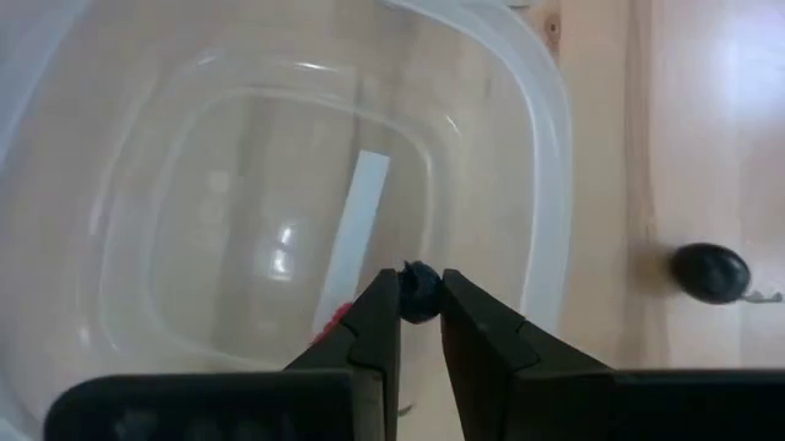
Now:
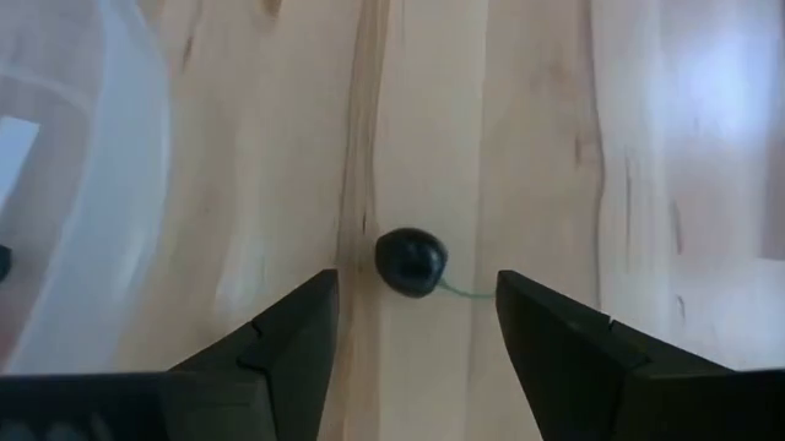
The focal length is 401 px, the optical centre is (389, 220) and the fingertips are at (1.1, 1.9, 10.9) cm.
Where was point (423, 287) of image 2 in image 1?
[728, 296]
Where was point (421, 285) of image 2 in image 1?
[726, 294]
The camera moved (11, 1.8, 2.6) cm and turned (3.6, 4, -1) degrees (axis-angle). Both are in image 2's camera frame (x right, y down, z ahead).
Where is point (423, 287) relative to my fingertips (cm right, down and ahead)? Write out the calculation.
Match in image 1: (728, 296)
Lens distortion: small
Without the rotation = (728, 296) rotated by (-3.6, -4, 1) degrees = (685, 323)
Parallax in x = 685 − 423 = 262 px
Pixels from centre = 685 − 389 = 296 px
Depth = (focal length × move right − pixels from centre × move ahead) / parallax = (401 × 11 − 296 × 2.6) / 262 = (4411 − 769.6) / 262 = 3641.4 / 262 = 13.9 cm
Right of the camera = (x − centre x) × depth / focal length = (423 − 389) × 13.9 / 401 = 1.2 cm
Down from the camera = (y − centre y) × depth / focal length = (287 − 220) × 13.9 / 401 = 2.3 cm
From the fingertips = (right, down, depth) − fingertips = (1.2, 2.3, 13.9) − (1.1, 1.9, 10.9) = (0.1, 0.4, 3.0) cm
Would closing now pinch that exact spot? no
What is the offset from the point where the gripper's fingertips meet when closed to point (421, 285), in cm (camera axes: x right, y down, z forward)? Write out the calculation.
Match in image 1: (726, 294)
Lens distortion: small
Without the rotation = (726, 294) rotated by (-3.6, -4, 1) degrees = (683, 321)
Parallax in x = 683 − 421 = 262 px
Pixels from centre = 683 − 389 = 294 px
Depth = (focal length × move right − pixels from centre × move ahead) / parallax = (401 × 11 − 294 × 2.6) / 262 = (4411 − 764.4) / 262 = 3646.6 / 262 = 13.9 cm
Right of the camera = (x − centre x) × depth / focal length = (421 − 389) × 13.9 / 401 = 1.1 cm
Down from the camera = (y − centre y) × depth / focal length = (285 − 220) × 13.9 / 401 = 2.3 cm
From the fingertips = (right, down, depth) − fingertips = (1.1, 2.3, 13.9) − (1.1, 1.9, 10.9) = (0.0, 0.4, 3.0) cm
Would closing now pinch that exact spot? no
